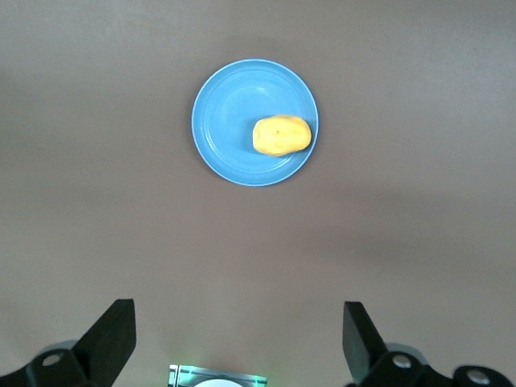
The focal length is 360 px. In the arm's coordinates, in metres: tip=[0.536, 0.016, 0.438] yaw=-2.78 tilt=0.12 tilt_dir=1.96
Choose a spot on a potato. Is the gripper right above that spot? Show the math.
Potato: at (281, 136)
Where the gripper would land: (255, 154)
Gap right in the image ≈ 0.041 m
Gap up in the image ≈ 0.035 m
Image right, in the arm's axes = (cos(yaw), sin(yaw)) = (cos(-2.78), sin(-2.78)) = (-0.935, -0.354)
Image up, in the arm's axes = (-sin(yaw), cos(yaw)) = (0.354, -0.935)
Move = gap right × image right + gap up × image up = 0.041 × (-0.935, -0.354) + 0.035 × (0.354, -0.935) = (-0.026, -0.047) m
New position = tip + move = (0.536, 0.016) + (-0.026, -0.047) = (0.510, -0.031) m
Length of the move = √((-0.026)² + (-0.047)²) = 0.054 m
Lined up (within 0.02 m)? 0.054 ≥ 0.02, so no
